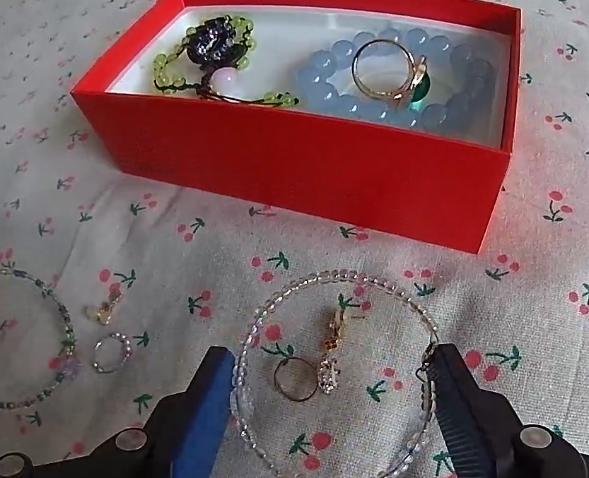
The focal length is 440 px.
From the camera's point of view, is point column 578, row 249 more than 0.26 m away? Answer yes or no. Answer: No.
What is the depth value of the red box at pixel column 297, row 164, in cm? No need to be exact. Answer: 15 cm.
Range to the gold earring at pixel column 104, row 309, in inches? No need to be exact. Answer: 7 in.
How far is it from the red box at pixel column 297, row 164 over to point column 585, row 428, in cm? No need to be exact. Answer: 13 cm.
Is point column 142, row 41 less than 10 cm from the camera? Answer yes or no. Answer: No.
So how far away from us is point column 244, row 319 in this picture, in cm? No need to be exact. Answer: 16 cm.
